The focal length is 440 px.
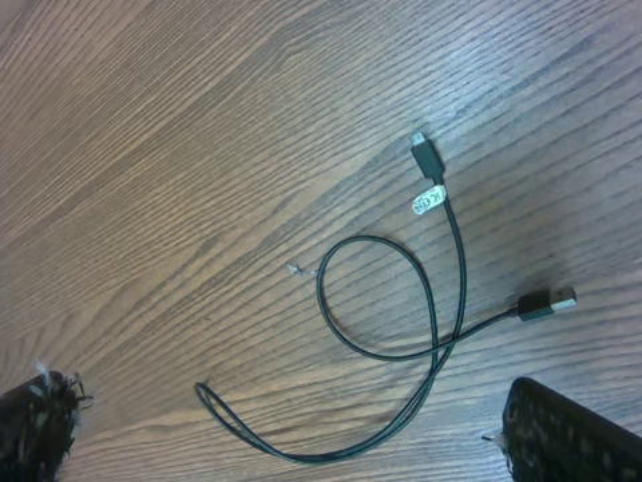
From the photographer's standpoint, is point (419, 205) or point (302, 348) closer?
point (419, 205)

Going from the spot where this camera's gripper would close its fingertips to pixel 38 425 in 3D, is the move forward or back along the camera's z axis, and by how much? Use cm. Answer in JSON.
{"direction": "back", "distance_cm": 2.0}

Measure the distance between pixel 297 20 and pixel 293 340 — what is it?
0.727 ft

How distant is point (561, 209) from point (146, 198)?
294 millimetres

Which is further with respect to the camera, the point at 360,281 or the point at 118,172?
the point at 118,172

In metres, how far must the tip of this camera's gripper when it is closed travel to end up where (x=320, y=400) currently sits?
0.244

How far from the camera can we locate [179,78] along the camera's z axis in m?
0.317

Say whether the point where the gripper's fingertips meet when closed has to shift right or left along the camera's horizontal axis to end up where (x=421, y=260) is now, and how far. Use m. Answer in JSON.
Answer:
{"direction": "right", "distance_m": 0.070}

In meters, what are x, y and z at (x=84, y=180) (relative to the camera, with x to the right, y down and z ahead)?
(-0.206, -0.053, 0.365)

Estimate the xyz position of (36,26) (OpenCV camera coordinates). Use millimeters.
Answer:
(-245, -185, 355)

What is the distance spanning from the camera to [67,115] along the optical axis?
0.360 meters

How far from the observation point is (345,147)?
28.5cm

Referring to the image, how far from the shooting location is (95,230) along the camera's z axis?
37.1 centimetres

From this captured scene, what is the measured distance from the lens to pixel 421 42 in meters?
0.260

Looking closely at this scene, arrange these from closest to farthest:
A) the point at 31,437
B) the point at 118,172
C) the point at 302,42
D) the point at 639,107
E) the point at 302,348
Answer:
the point at 31,437 → the point at 639,107 → the point at 302,42 → the point at 302,348 → the point at 118,172

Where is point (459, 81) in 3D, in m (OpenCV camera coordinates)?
(0.080, -0.093, 0.257)

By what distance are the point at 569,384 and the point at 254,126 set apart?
25.8 cm

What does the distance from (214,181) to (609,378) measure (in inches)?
11.11

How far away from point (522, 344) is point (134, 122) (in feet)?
1.054

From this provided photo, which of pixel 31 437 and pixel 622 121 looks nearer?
pixel 31 437

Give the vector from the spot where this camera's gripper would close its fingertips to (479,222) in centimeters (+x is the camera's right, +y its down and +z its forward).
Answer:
(10.0, -4.5, 17.1)

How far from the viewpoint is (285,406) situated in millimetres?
334

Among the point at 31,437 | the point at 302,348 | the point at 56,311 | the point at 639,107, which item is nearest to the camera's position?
the point at 31,437

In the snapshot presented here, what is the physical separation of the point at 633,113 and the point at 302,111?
0.185 metres

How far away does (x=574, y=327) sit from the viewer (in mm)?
259

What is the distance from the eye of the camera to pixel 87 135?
0.356 m

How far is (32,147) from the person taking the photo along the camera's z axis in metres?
0.380
